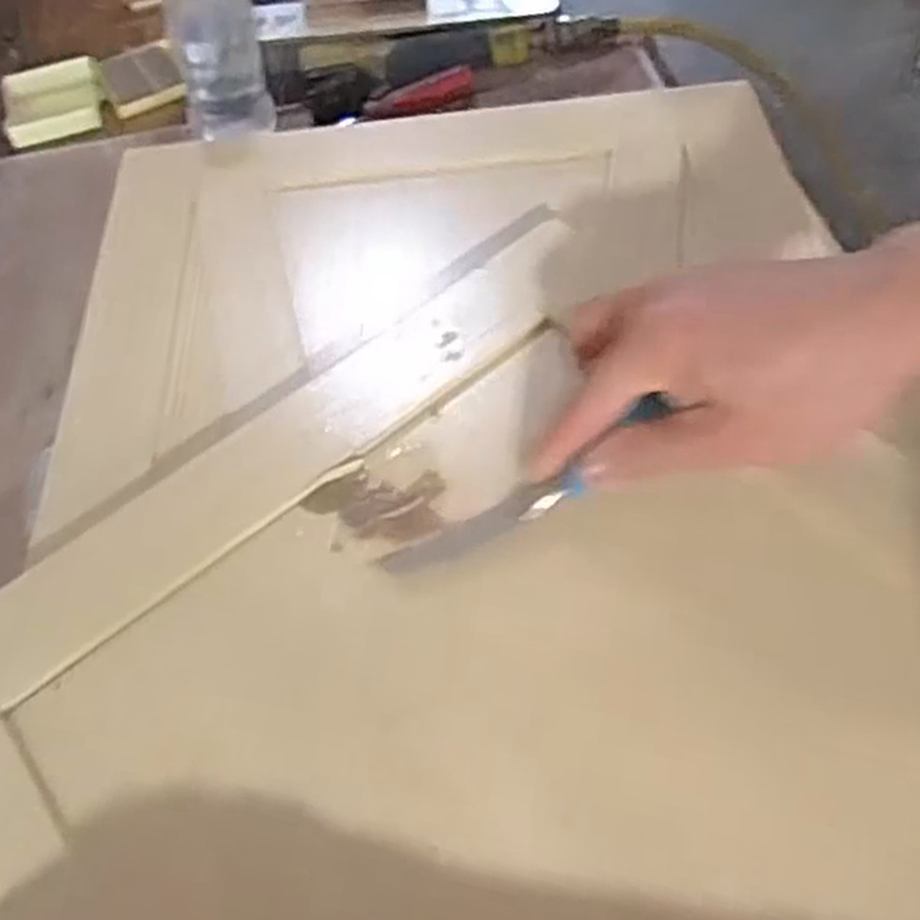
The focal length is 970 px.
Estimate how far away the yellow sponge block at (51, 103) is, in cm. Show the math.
Endpoints: (3, 116), (103, 91)
Real size: about 8.2 cm
Apparent size = sqrt((103 - 3)^2 + (116 - 91)^2) = 103 px
Distance = focal length * real size / apparent size = 970 * 8.2 / 103 = 77.2 cm
